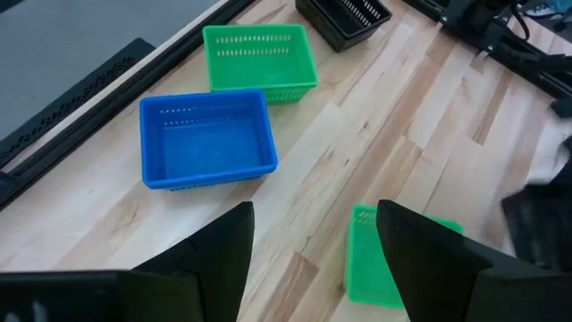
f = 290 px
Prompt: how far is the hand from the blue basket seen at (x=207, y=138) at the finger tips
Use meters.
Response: 0.335 meters.

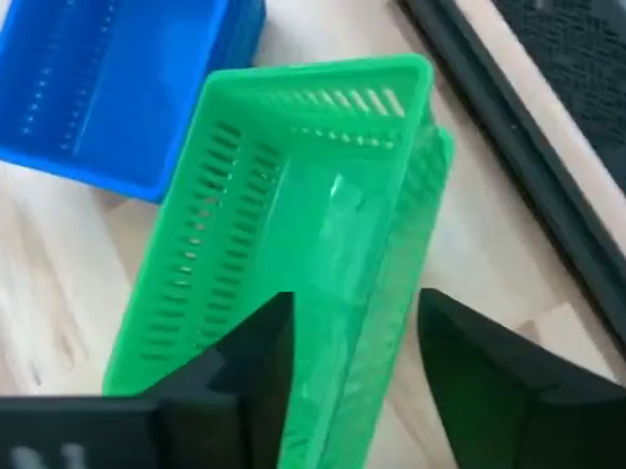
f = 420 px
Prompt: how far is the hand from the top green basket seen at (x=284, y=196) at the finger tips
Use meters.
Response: 0.129 meters.

